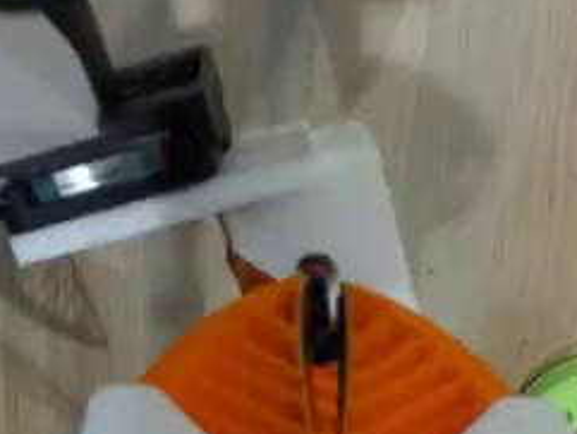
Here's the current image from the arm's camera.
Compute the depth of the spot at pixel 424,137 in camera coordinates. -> 39.1 cm
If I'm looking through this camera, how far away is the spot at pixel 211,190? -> 19.8 cm
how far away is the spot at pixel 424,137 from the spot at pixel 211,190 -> 21.1 cm
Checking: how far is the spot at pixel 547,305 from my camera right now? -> 41.7 cm
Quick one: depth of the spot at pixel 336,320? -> 18.2 cm
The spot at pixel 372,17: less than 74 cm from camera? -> yes
